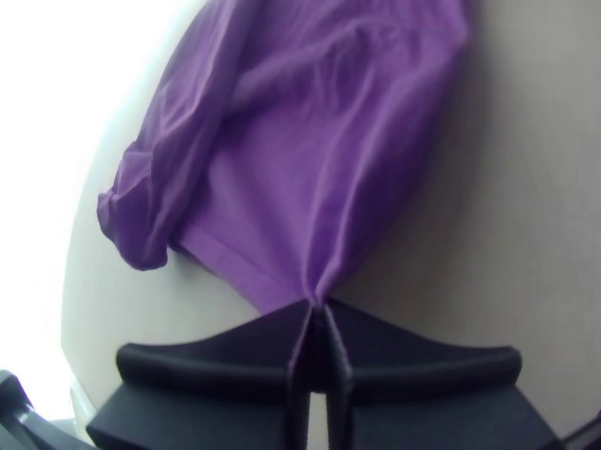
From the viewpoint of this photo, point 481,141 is 5.2 inches away.
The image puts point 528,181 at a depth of 4.5 inches.
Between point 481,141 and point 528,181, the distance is 1.4 inches.
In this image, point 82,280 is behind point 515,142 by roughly 8.6 inches.
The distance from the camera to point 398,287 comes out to 5.5 inches.
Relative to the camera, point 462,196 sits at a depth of 5.2 inches.
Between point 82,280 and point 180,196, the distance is 11.2 inches.
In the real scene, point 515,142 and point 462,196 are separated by 1.8 inches, point to point.
